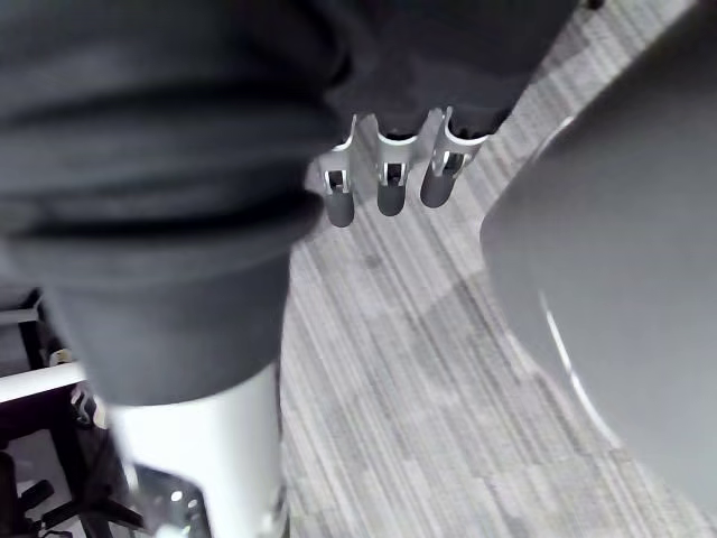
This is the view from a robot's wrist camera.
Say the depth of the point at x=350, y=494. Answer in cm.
81.6 cm.
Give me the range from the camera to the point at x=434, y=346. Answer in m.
0.699 m.
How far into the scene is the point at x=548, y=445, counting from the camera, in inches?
23.5 in.
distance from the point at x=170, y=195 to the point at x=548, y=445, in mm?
731 mm.
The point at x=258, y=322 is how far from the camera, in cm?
6.7 cm.
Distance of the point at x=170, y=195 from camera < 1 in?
No.
